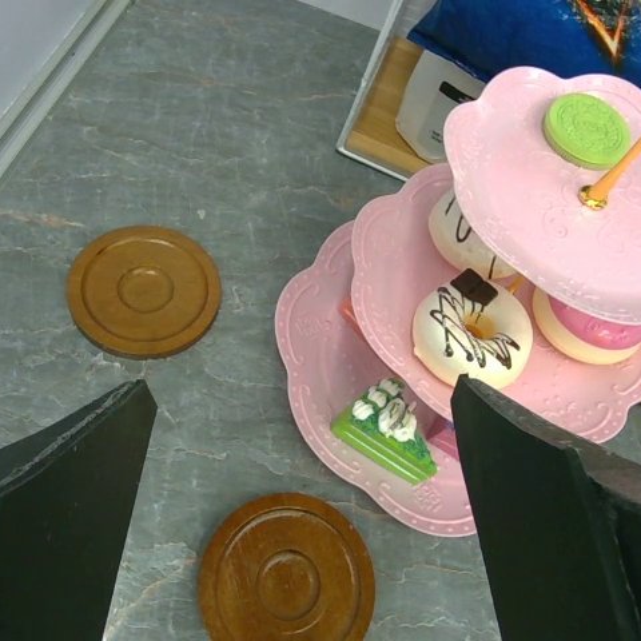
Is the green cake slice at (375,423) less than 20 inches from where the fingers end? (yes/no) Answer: Yes.
